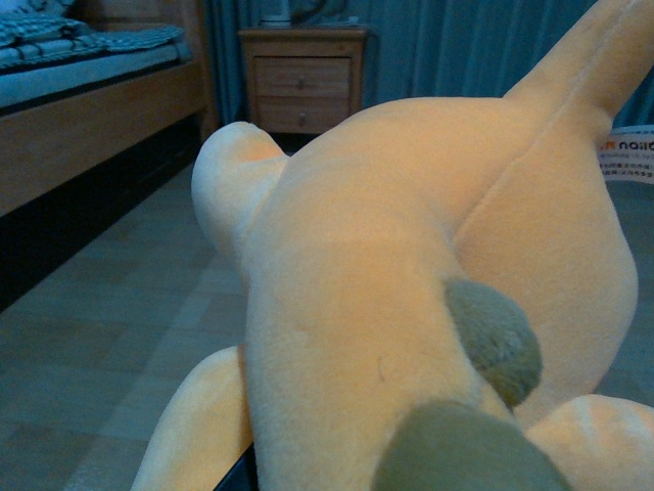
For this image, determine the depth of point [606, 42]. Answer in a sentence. Point [606, 42] lies at roughly 13.5cm from the camera.
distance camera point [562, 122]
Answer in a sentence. The range from the camera to point [562, 122] is 13.6cm.
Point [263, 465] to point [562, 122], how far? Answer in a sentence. The direct distance between point [263, 465] and point [562, 122] works out to 13.8cm.
